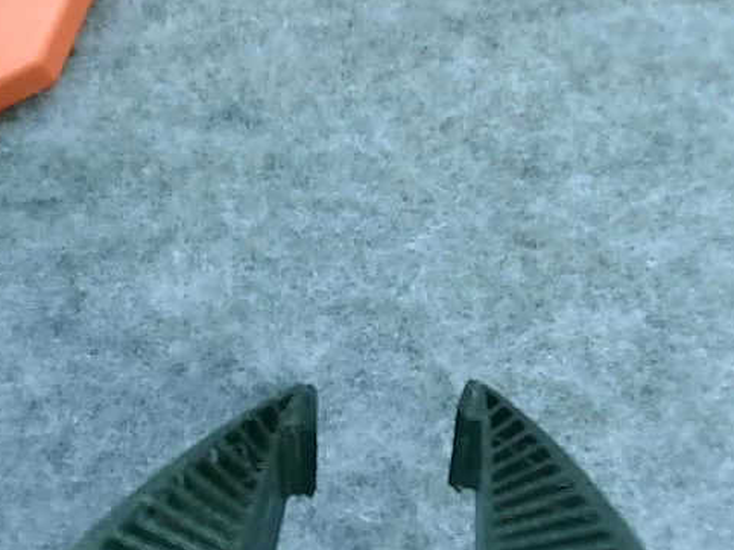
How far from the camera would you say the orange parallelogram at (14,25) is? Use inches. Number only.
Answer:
6.4
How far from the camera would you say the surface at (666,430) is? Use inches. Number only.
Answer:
5.6
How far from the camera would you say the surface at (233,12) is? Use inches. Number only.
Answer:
6.8
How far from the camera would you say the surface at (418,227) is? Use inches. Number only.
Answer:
6.1
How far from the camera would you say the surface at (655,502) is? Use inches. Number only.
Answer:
5.5
